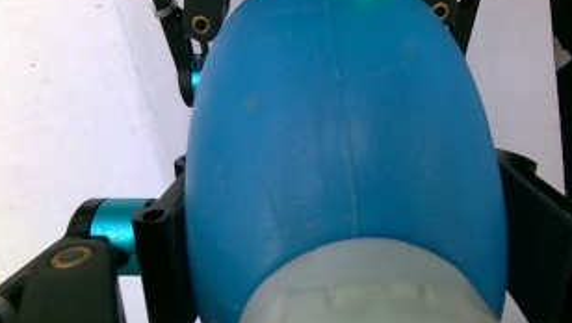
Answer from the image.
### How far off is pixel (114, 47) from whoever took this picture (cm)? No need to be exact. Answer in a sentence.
Pixel (114, 47) has a depth from the camera of 31 cm.

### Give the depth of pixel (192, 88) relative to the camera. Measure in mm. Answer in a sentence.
The camera sees pixel (192, 88) at a depth of 134 mm.

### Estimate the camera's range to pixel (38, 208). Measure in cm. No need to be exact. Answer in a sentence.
Pixel (38, 208) has a depth from the camera of 35 cm.

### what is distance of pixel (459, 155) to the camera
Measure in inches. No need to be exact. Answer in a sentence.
The z-distance from the camera to pixel (459, 155) is 3 in.

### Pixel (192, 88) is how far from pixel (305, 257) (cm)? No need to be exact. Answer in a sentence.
The actual distance between pixel (305, 257) and pixel (192, 88) is close to 9 cm.

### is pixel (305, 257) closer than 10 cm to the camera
Yes.

